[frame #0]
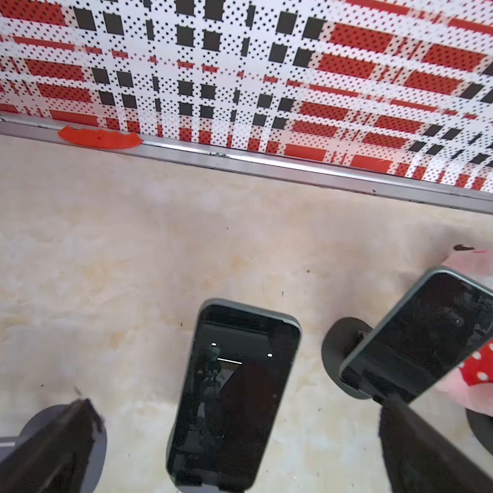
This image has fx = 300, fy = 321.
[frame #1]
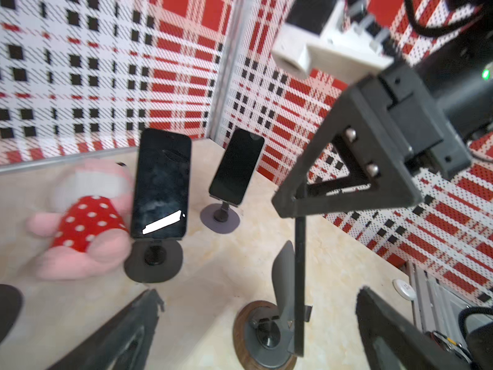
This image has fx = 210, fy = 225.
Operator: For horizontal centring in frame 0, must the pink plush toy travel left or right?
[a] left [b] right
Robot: a
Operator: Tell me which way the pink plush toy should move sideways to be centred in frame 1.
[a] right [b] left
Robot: a
